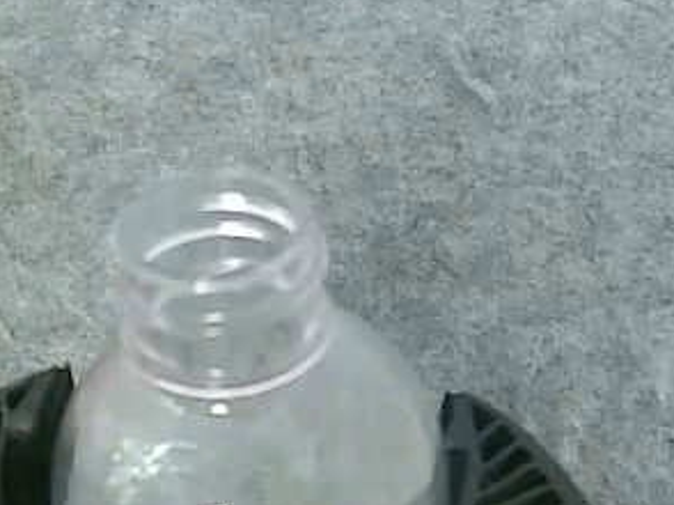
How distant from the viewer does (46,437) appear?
12.0cm

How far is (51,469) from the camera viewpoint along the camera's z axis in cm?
12.0

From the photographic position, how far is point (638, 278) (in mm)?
305

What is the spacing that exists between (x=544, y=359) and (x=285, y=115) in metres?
0.102

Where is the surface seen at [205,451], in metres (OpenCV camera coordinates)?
(-0.014, 0.022, 0.112)

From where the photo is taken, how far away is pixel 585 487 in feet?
0.903

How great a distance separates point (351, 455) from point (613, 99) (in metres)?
0.243

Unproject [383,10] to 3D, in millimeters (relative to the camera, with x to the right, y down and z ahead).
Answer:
(15, -78, 336)

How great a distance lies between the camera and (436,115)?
320 mm

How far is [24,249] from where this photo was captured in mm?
281

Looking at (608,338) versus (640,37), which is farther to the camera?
(640,37)

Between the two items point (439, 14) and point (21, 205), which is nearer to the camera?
point (21, 205)

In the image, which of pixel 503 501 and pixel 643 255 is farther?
pixel 643 255

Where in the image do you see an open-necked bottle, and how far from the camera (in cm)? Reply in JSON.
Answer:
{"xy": [237, 496], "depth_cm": 11.1}

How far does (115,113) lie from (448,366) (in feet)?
0.399

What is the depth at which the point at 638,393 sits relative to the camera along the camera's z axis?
0.288 m

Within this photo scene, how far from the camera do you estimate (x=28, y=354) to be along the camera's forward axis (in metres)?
0.267

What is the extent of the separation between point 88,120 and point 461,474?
215mm
